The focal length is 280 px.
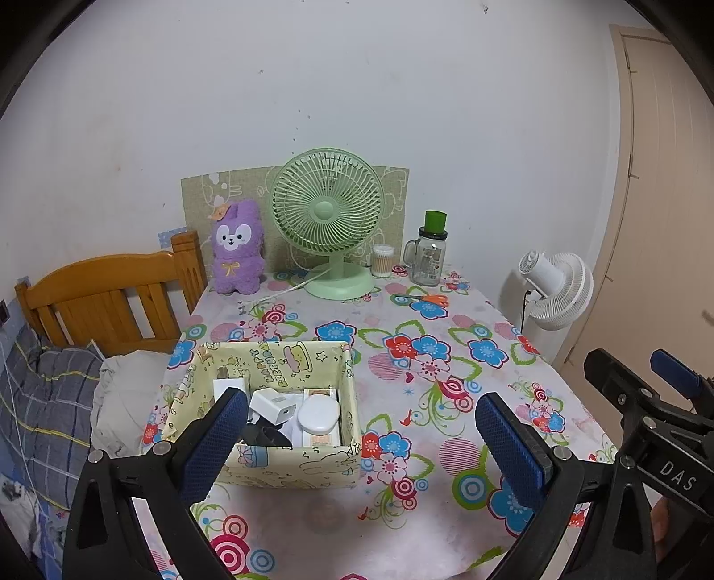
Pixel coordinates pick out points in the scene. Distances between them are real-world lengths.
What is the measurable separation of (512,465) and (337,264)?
595 mm

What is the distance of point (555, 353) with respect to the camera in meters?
1.280

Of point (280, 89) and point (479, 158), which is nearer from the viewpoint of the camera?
point (280, 89)

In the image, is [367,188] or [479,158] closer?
[367,188]

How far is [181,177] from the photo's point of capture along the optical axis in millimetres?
525

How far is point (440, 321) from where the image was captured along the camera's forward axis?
0.556 metres

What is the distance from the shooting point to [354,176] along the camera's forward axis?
0.439 meters

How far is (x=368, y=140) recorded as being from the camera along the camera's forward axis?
23.26 inches

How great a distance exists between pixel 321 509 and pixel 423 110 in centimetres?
83.5

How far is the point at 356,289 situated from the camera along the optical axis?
630 millimetres

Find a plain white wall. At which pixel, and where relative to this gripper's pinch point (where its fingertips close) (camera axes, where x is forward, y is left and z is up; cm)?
(357, 89), offset (37.7, 0.6, 57.6)

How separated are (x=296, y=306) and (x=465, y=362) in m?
0.360

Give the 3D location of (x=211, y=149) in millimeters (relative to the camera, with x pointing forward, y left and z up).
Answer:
(511, 362, 396)

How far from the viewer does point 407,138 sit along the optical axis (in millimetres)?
601

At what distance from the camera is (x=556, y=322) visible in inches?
28.57

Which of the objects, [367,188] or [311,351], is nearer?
[311,351]

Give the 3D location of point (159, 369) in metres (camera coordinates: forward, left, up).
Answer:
(0.469, 0.433, -0.125)

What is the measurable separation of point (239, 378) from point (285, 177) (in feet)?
1.150
